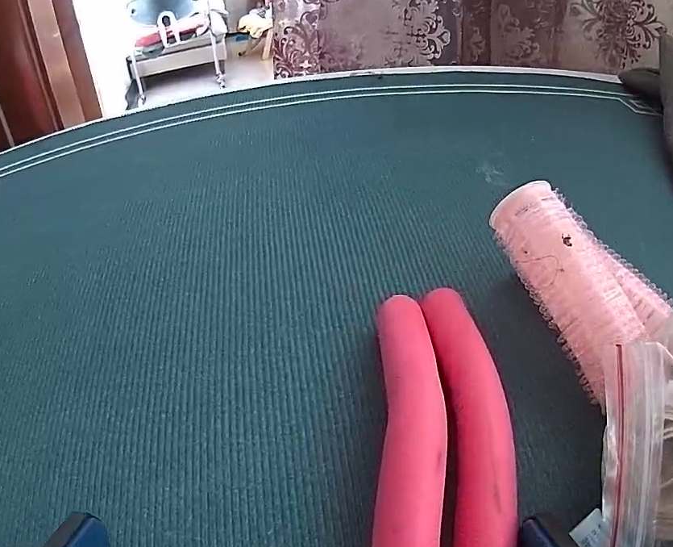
The folded pink foam curler near 442,484 is how far from the camera?
1: 219 millimeters
2: 105 millimeters
2

Tell me which of pixel 66,472 and pixel 370,108 sits nearer to the lens.
1: pixel 370,108
2: pixel 66,472
2

What's the distance to pixel 639,427 from the camera position?
1: 146 millimeters
2: 90 millimeters
3: 388 millimeters
4: 238 millimeters
2

Pixel 305,86 farther than pixel 109,173 by?
1: 114 millimeters
2: 74 millimeters
2

How far does the camera sit from pixel 301,203?
1: 482 millimeters
2: 225 millimeters
3: 330 millimeters
2

